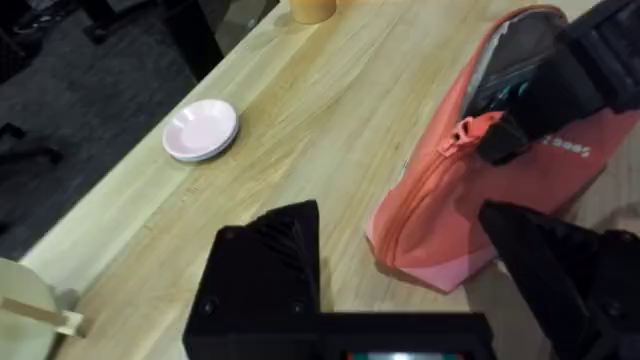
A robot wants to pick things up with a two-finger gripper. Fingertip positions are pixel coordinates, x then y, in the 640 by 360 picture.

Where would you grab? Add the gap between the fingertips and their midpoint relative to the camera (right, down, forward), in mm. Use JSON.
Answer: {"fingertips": [[167, 158], [242, 114]], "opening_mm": 90, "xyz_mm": [-118, -51, 385]}

